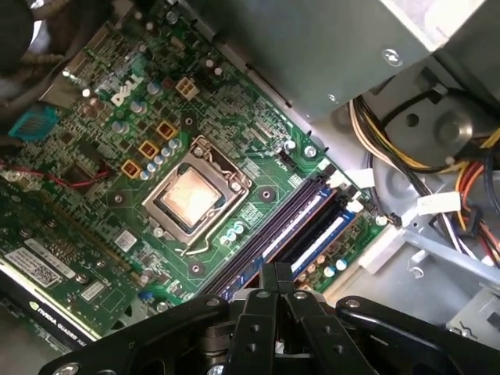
Is the processor socket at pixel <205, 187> too wide to go between the gripper's fingers at their full opening of 6 in?
Answer:
No.
Please say which way the motherboard at pixel <170, 181> must be moved horizontally for it to be centred in this photo.
Answer:
Right.
